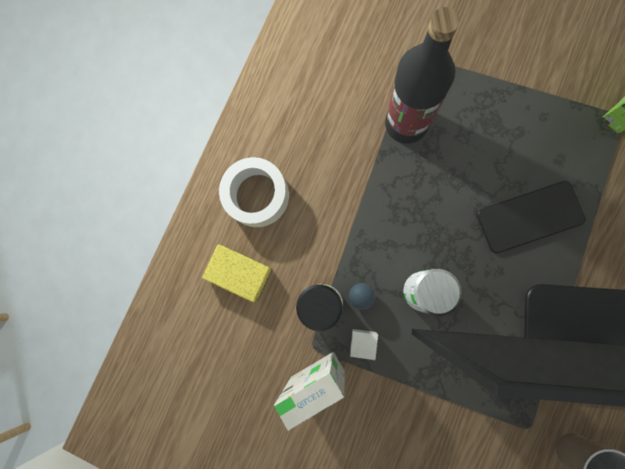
1. i need the depth for the box @ 311,391
Answer in cm.
Roughly 56.2 centimetres
2. which one is more distant the ball @ 362,296 or the bottle @ 423,80
The ball
3. Quick one: depth of the phone @ 530,216 in cm?
Roughly 73.3 centimetres
4. Pixel 93,320: less than 400 centimetres from camera?
Yep
